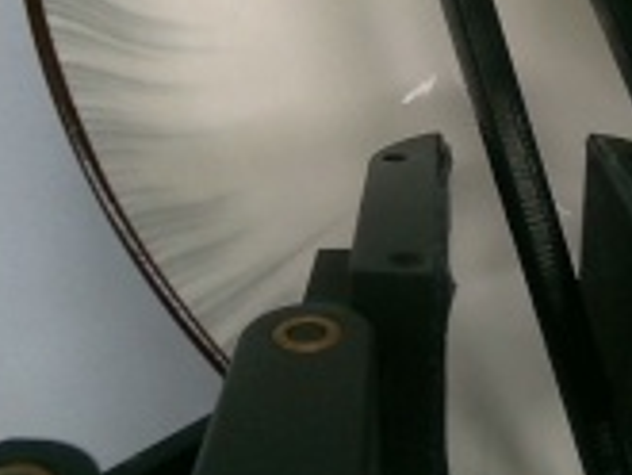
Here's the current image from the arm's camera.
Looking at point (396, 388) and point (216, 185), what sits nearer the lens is point (396, 388).
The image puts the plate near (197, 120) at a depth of 11.0 cm.
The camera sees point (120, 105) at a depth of 9.7 cm.
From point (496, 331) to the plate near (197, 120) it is 4.9 cm.
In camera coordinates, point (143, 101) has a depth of 10.2 cm.
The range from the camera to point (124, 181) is 9.1 cm.
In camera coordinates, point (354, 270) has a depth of 7.3 cm.
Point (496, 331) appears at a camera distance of 11.4 cm.
